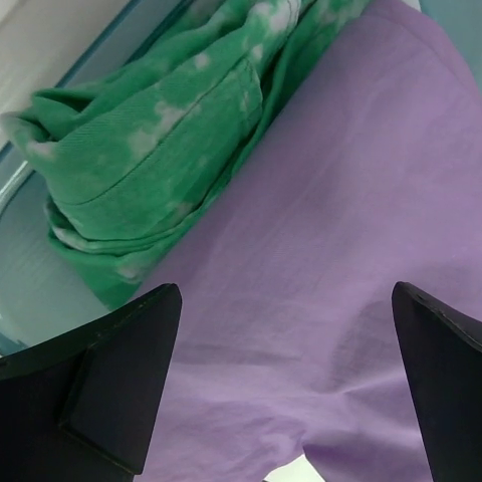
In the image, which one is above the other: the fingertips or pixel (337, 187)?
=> pixel (337, 187)
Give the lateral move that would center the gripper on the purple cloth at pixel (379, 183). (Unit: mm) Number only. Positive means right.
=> 41
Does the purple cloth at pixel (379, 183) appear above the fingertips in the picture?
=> yes
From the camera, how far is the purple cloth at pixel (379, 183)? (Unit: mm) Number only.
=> 172
